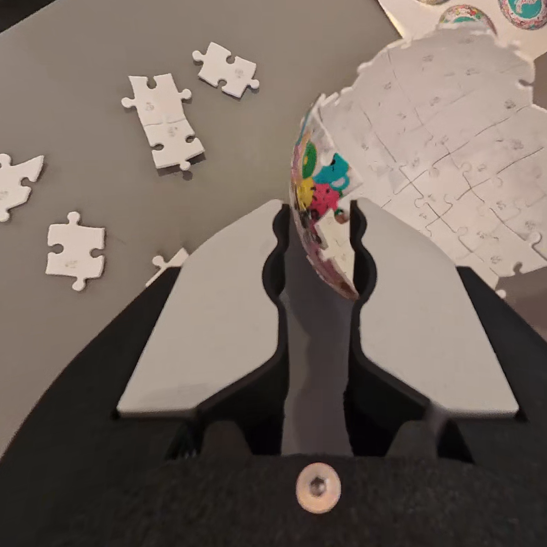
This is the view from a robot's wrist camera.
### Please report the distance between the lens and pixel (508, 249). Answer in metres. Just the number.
0.171

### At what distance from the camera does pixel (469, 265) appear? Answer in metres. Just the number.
0.184

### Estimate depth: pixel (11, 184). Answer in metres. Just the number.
0.216

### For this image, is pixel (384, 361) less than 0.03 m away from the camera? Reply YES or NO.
NO

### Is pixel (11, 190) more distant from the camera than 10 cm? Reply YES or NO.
YES

